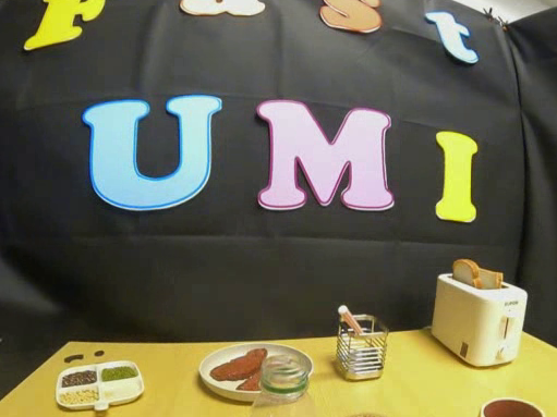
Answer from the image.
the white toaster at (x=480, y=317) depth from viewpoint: 22 in
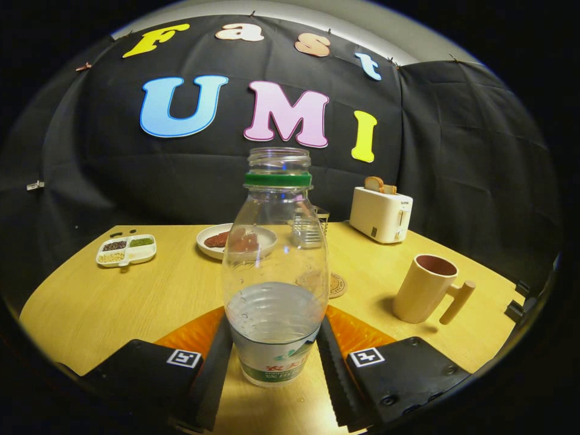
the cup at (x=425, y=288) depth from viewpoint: 8 in
